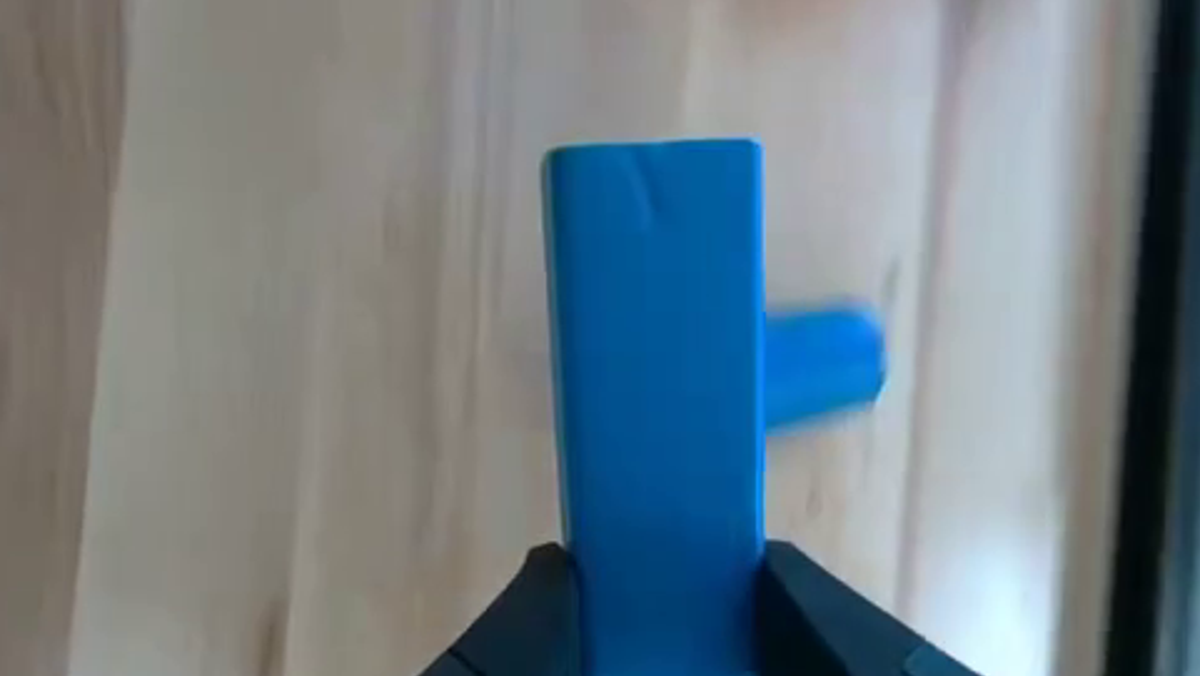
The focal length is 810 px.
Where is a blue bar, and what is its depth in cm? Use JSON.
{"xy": [652, 203], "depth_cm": 9.2}
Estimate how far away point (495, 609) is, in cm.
8.5
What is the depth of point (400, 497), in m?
0.198
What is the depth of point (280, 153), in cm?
18.7
